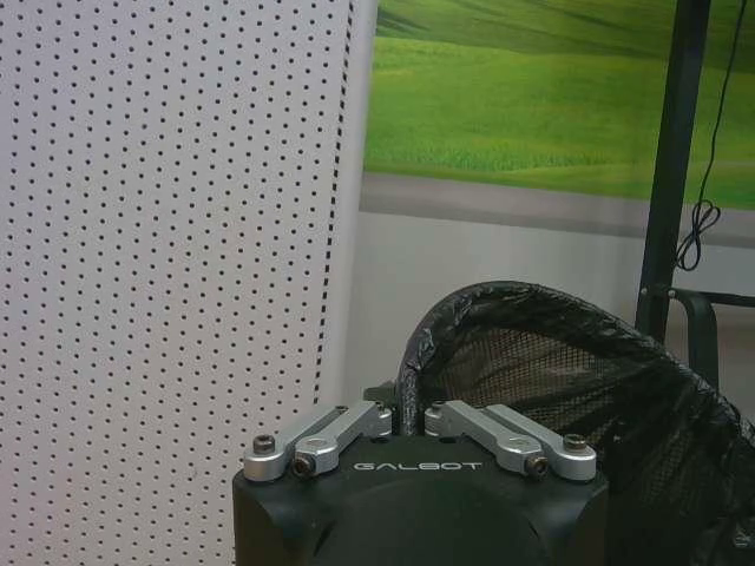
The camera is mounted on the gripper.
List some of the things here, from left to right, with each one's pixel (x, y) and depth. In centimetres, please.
white pegboard: [181, 178], 44.9 cm
green grassland poster: [552, 94], 98.9 cm
black metal rack: [685, 40], 86.4 cm
black cable: [706, 214], 98.0 cm

